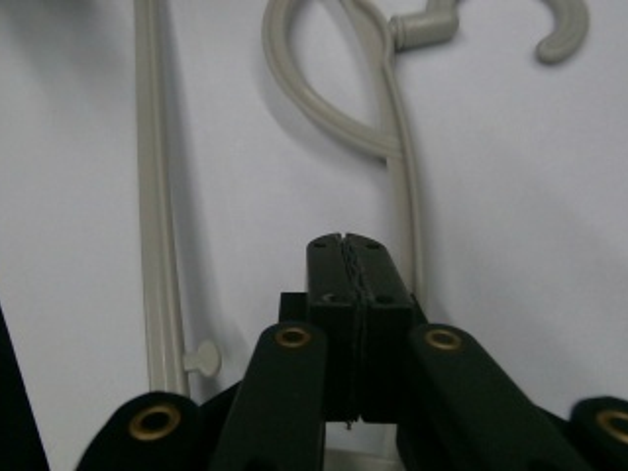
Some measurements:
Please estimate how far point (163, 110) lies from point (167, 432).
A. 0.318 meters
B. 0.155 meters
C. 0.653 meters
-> B
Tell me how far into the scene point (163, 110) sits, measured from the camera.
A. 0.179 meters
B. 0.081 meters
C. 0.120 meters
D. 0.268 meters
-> A
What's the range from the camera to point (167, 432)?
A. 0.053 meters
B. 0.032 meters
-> A
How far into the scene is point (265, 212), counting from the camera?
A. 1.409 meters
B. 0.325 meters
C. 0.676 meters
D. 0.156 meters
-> D
